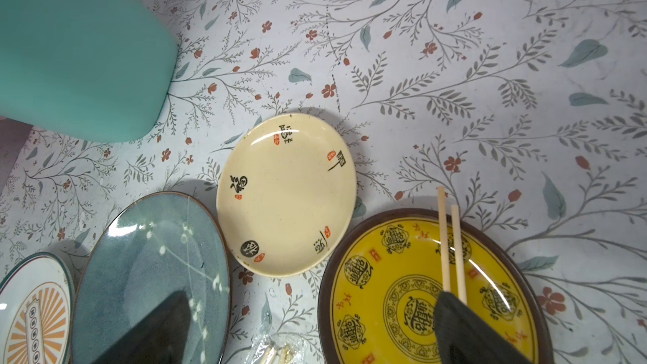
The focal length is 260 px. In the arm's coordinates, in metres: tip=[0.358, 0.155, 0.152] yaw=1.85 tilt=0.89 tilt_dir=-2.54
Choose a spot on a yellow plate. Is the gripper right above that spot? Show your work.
Yellow plate: pixel (380, 288)
Spot straight below the gripper: (373, 286)
Error right in the picture: about 0.006 m
Error up in the picture: about -0.001 m
Picture right, in the arm's axes = (cos(yaw), sin(yaw)) = (cos(1.85), sin(1.85)) = (-0.276, 0.961)
Picture up, in the arm's axes = (-sin(yaw), cos(yaw)) = (-0.961, -0.276)
Move = error right * picture right + error up * picture up = 0.006 * (-0.276, 0.961) + (-0.001) * (-0.961, -0.276) = (-0.001, 0.006) m
New position = tip + move = (0.358, 0.155) + (-0.001, 0.006) = (0.357, 0.161) m
Length of the move = sqrt((-0.001)^2 + 0.006^2) = 0.006 m
Lined up (within 0.02 m)? 0.006 < 0.02, so yes
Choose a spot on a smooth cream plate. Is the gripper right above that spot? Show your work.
Smooth cream plate: pixel (286, 199)
Spot straight below the gripper: (373, 286)
Error right in the picture: about -0.082 m
Error up in the picture: about 0.076 m
Picture right, in the arm's axes = (cos(yaw), sin(yaw)) = (cos(1.85), sin(1.85)) = (-0.276, 0.961)
Picture up, in the arm's axes = (-sin(yaw), cos(yaw)) = (-0.961, -0.276)
Move = error right * picture right + error up * picture up = -0.082 * (-0.276, 0.961) + 0.076 * (-0.961, -0.276) = (-0.050, -0.100) m
New position = tip + move = (0.358, 0.155) + (-0.050, -0.100) = (0.308, 0.055) m
Length of the move = sqrt((-0.050)^2 + (-0.100)^2) = 0.112 m
Lined up (within 0.02 m)? 0.112 >= 0.02, so no
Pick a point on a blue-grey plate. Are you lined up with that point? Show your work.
Blue-grey plate: pixel (158, 253)
Spot straight below the gripper: (373, 286)
Error right in the picture: about -0.241 m
Error up in the picture: about 0.026 m
Picture right, in the arm's axes = (cos(yaw), sin(yaw)) = (cos(1.85), sin(1.85)) = (-0.276, 0.961)
Picture up, in the arm's axes = (-sin(yaw), cos(yaw)) = (-0.961, -0.276)
Move = error right * picture right + error up * picture up = -0.241 * (-0.276, 0.961) + 0.026 * (-0.961, -0.276) = (0.042, -0.239) m
New position = tip + move = (0.358, 0.155) + (0.042, -0.239) = (0.400, -0.084) m
Length of the move = sqrt(0.042^2 + (-0.239)^2) = 0.243 m
Lined up (within 0.02 m)? 0.243 >= 0.02, so no
